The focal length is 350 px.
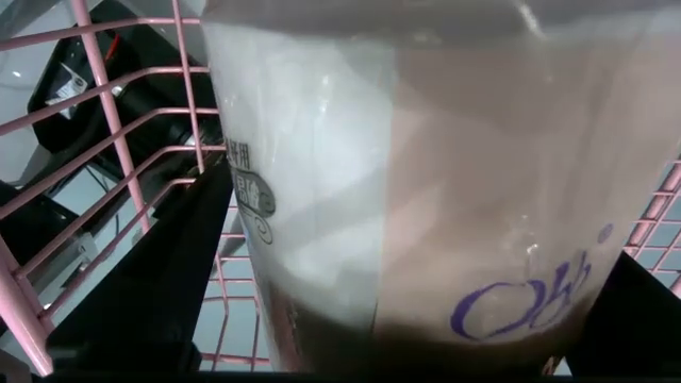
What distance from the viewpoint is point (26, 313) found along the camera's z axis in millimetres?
111
